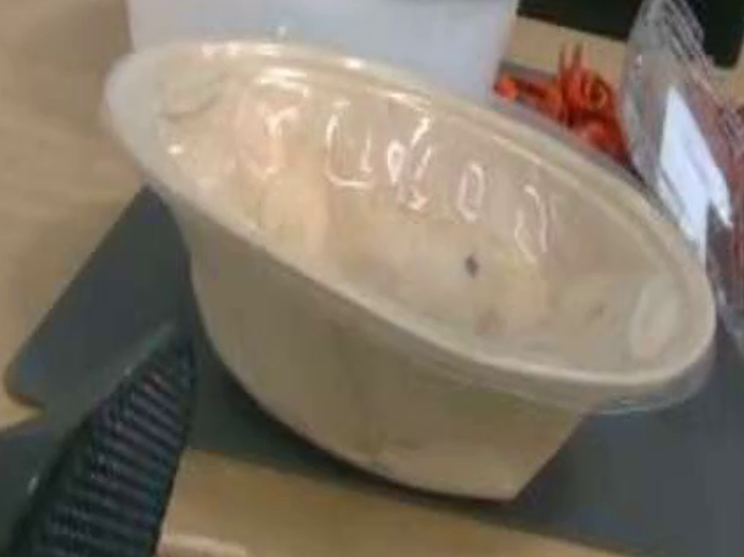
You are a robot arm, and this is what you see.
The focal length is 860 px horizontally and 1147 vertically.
the beige bowl @ (429, 279) measured width (inches) = 5.8
